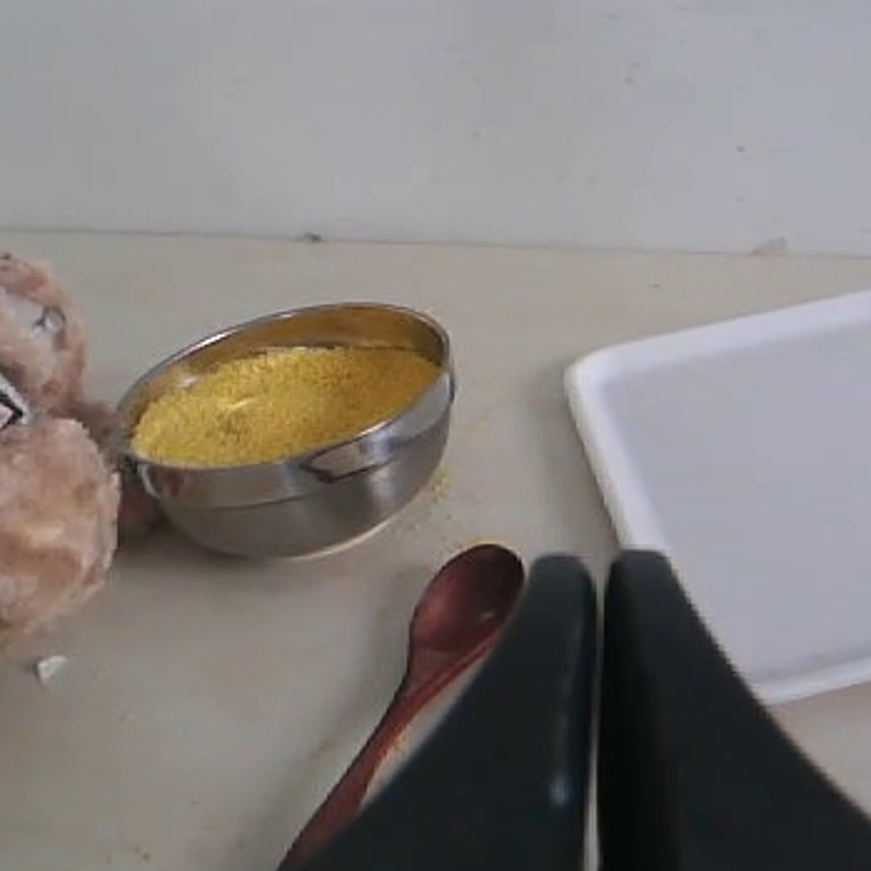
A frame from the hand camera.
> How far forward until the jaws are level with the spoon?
29.1 cm or so.
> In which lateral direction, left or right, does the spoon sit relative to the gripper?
Left.
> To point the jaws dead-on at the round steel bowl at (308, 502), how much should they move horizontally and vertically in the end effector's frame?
Move the gripper 10.8 cm left and 15.7 cm down.
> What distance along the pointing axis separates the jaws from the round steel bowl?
Approx. 30.9 cm.
